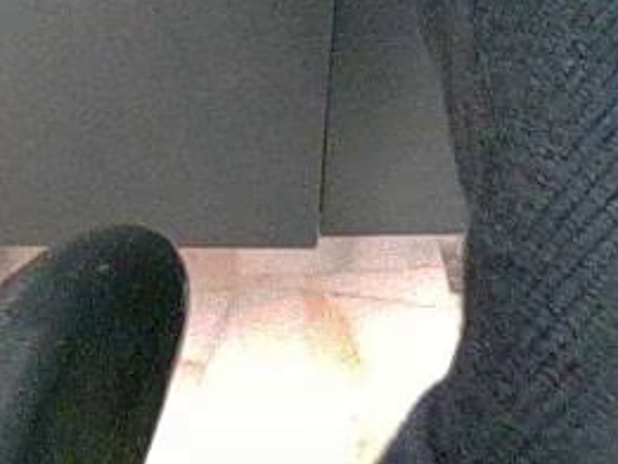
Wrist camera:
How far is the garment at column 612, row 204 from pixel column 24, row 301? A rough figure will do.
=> 2 inches
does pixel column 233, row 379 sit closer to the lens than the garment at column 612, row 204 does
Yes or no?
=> no
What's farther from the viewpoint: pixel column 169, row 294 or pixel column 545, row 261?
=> pixel column 169, row 294
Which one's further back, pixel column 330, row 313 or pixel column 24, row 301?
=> pixel column 330, row 313
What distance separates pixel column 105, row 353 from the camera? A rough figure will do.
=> 3 inches
